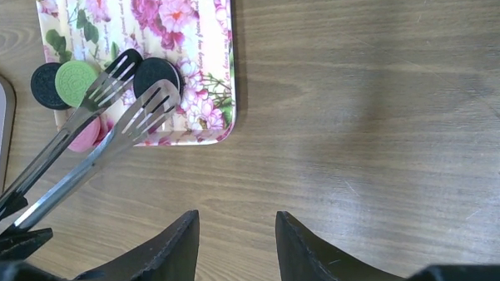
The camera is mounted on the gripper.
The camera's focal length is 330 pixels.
If this photo were flipped upside down, would the green round cookie seen at (76, 76) appear below the pink cookie seen at (85, 140)?
(a) yes
(b) no

(a)

For the black cookie seen at (42, 81) to be deleted by the crop, which half of the frame should be trimmed off, right or left?
(a) left
(b) right

(a)

Would pushing the pink cookie seen at (85, 140) toward the gripper mean moving it leftward in the camera's view?
(a) no
(b) yes

(a)

The black cookie seen at (42, 81) should sit in the middle of the final image. Trimming is not allowed, only adding canvas: which side, right or left?
(a) right
(b) left

(b)

Where would the floral tray seen at (171, 16) land, bottom or top, once the image is given a quarter-turn clockwise?
(a) bottom
(b) top

(b)

If the green round cookie seen at (76, 76) gets towed away from the middle of the image, which side goes last, left or right?
(a) left
(b) right

(b)

